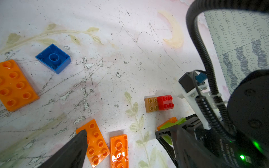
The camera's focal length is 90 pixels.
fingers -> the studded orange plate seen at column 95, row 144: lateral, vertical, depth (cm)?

6.2 cm to the left / 7.1 cm down / 3.4 cm forward

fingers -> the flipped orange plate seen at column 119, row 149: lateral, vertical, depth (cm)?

2.4 cm to the left / 9.1 cm down / 3.8 cm forward

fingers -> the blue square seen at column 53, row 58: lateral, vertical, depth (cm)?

13.1 cm to the left / 5.0 cm up / 9.4 cm forward

